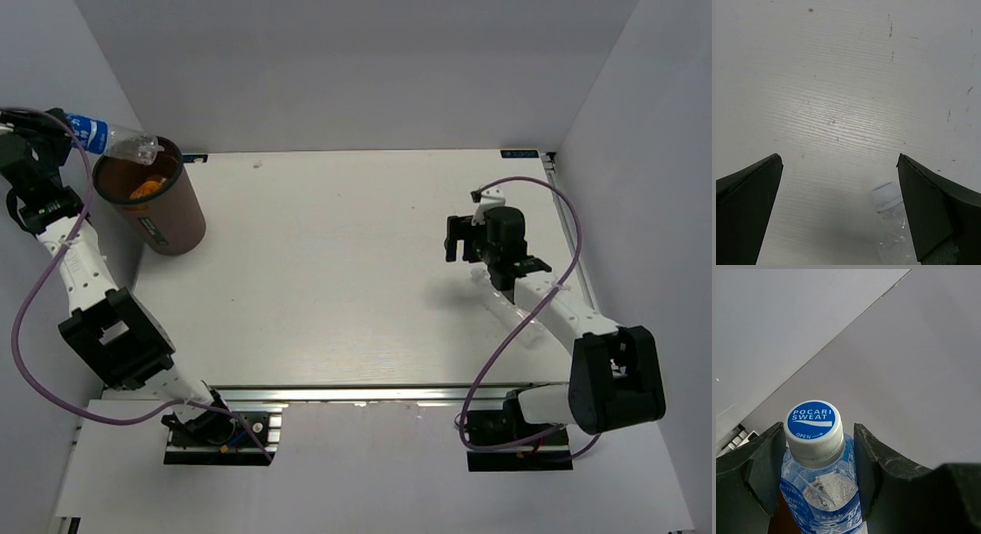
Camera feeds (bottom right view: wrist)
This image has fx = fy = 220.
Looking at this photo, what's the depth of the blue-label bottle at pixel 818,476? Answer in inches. 5.3
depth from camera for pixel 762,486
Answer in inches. 3.4
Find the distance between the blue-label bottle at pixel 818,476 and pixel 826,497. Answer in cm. 1.4
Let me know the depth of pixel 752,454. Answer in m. 0.085
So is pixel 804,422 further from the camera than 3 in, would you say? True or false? True
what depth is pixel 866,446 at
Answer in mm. 99
